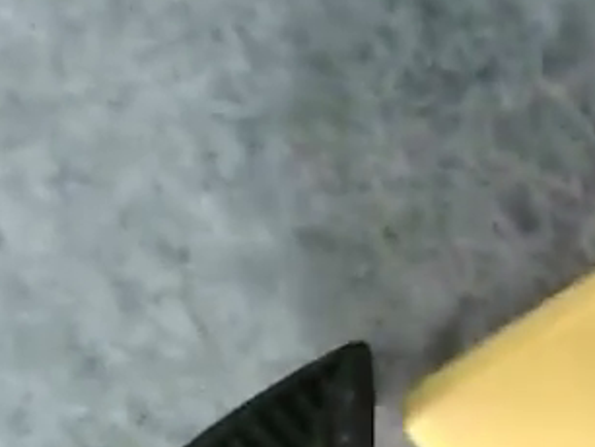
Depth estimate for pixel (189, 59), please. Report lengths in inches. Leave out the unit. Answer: 5.0
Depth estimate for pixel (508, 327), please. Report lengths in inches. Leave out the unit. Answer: 5.0
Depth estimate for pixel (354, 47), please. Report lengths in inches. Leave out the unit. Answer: 4.7
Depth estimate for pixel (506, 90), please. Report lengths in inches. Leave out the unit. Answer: 4.6
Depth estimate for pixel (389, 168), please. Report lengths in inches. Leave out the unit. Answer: 4.9
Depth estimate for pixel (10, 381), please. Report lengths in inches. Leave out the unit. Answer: 6.1
